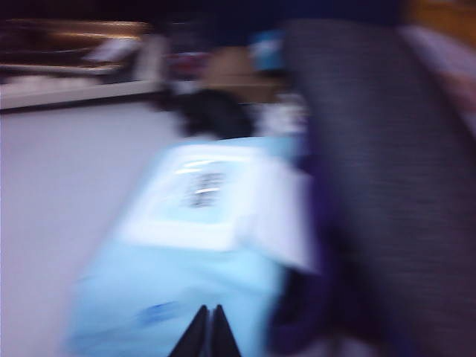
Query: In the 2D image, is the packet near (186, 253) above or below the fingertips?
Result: Above
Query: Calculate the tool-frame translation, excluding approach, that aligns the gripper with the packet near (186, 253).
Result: Left: 1.0 in, then down: 2.3 in
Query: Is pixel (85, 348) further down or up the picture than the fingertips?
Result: Down
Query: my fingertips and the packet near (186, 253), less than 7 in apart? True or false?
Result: True
